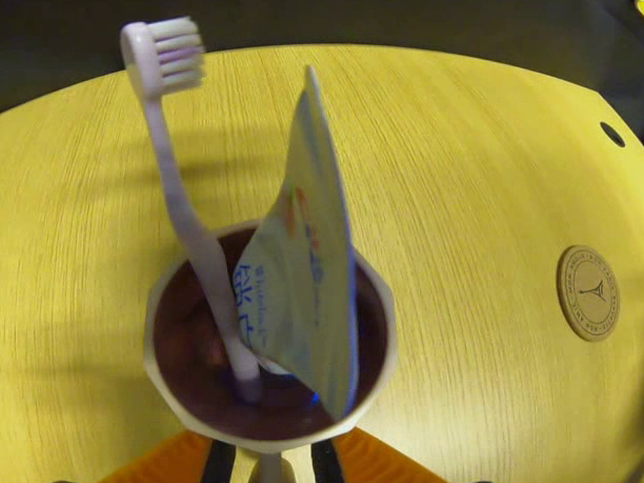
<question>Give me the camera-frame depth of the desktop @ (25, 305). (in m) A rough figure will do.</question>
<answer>roughly 0.17 metres</answer>
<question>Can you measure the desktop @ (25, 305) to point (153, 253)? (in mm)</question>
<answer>roughly 111 millimetres</answer>
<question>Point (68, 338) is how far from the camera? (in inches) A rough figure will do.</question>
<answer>roughly 6 inches</answer>
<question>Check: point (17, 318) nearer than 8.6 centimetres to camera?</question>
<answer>nope</answer>
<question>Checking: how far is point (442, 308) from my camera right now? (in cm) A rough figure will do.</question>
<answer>roughly 21 centimetres</answer>
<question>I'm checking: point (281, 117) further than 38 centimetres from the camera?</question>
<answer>nope</answer>
